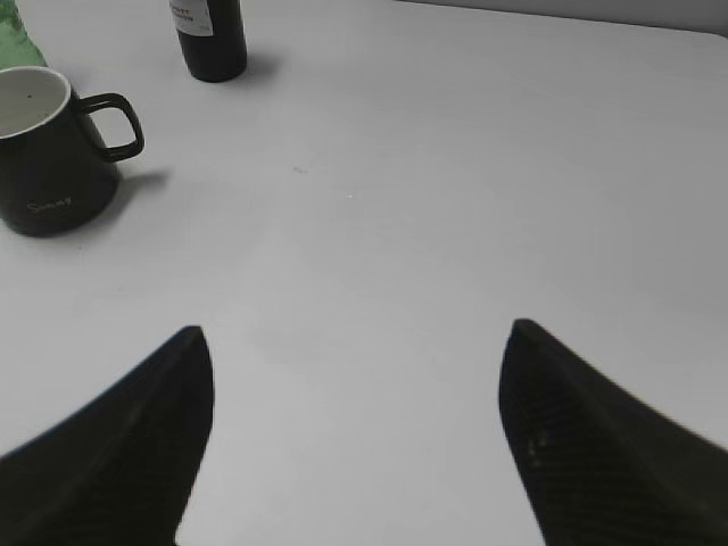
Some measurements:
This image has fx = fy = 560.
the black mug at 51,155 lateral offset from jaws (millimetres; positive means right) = -194
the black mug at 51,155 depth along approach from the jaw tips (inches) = 10.3
